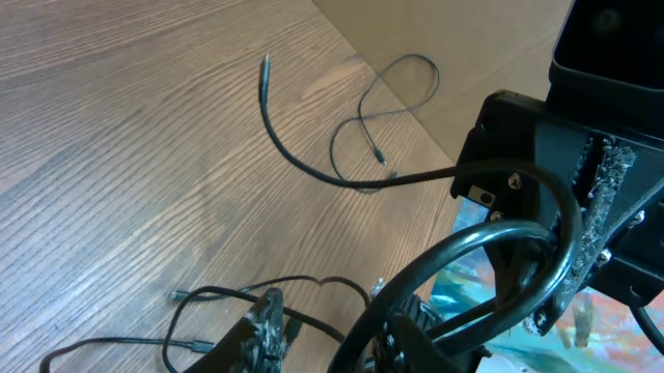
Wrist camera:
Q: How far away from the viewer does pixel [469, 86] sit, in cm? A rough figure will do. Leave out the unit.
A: 72
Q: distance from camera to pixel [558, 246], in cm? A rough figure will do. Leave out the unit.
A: 10
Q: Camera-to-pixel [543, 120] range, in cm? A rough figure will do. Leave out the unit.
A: 14
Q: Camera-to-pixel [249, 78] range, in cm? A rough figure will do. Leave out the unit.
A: 57
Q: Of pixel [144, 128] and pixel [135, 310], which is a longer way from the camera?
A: pixel [144, 128]
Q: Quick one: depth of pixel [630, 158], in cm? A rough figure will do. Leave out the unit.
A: 12
